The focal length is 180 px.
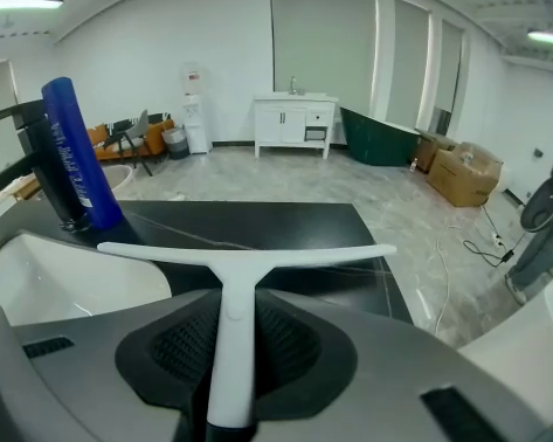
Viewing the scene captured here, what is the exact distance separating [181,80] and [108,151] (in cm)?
152.5

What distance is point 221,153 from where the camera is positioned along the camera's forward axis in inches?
90.84

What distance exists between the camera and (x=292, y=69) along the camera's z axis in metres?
1.930

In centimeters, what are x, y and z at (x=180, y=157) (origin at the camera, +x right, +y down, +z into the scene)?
(-133.9, -89.8, 214.7)

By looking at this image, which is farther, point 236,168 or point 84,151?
point 236,168

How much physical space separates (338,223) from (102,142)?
3498 millimetres

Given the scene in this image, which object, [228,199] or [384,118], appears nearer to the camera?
[228,199]

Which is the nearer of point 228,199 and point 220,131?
point 228,199

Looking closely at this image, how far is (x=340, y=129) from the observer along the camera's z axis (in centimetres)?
239.5

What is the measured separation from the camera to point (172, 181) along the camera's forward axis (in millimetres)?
1689

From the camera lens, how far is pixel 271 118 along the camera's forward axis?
1.908 metres

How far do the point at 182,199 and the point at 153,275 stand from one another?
5.045 ft

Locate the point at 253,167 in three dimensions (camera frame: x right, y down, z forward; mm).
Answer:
(-264, -621, 1989)

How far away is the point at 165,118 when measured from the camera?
209.4cm

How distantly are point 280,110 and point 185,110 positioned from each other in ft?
4.167

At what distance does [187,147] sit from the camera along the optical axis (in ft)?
7.141

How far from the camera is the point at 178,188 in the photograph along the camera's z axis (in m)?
1.593
